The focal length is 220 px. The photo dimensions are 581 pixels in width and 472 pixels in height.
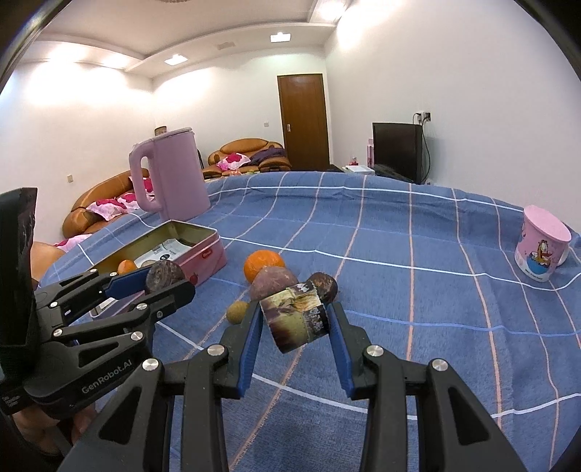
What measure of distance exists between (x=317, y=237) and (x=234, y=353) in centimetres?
27.7

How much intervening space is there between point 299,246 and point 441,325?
0.216 metres

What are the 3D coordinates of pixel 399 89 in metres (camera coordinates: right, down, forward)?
(0.941, -1.414, 1.420)

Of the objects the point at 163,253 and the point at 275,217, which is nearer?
the point at 163,253

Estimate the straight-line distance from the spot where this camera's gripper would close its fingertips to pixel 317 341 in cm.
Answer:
7.0

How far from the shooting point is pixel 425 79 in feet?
3.424

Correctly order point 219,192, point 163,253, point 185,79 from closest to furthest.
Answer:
point 163,253, point 219,192, point 185,79

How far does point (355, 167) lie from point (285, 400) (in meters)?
2.349

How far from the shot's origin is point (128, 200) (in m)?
2.064

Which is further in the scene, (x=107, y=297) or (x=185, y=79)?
(x=185, y=79)

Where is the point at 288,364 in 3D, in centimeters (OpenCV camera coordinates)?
(-0.4, 9.2, 16.4)

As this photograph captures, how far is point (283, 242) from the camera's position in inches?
13.24

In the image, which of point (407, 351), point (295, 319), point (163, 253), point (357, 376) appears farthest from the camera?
point (163, 253)

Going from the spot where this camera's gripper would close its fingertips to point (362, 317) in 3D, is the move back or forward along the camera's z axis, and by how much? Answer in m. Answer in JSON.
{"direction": "forward", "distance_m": 0.068}

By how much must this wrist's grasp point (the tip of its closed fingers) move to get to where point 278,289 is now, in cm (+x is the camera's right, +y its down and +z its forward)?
(-1.3, -0.3, 5.6)

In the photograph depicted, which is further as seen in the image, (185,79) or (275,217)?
(185,79)

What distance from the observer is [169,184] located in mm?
436

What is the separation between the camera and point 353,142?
2.938 m

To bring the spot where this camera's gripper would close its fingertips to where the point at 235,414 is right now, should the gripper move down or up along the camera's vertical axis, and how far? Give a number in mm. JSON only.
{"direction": "down", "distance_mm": 82}

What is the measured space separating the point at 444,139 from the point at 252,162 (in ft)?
9.317

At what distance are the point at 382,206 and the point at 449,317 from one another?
0.242 meters

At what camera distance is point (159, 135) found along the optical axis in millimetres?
378

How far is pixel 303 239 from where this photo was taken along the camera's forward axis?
338mm

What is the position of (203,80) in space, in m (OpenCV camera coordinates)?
(-1.755, -3.328, 3.176)

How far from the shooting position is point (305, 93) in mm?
3553

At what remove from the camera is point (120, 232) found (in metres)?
0.437

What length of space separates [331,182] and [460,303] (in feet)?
1.053
